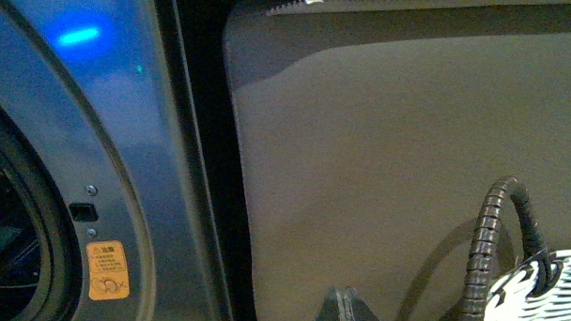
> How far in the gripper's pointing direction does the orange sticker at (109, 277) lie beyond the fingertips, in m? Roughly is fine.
0.17m
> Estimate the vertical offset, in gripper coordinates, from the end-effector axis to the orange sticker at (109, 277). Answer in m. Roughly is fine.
down: 0.13m
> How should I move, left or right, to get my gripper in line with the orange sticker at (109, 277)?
left
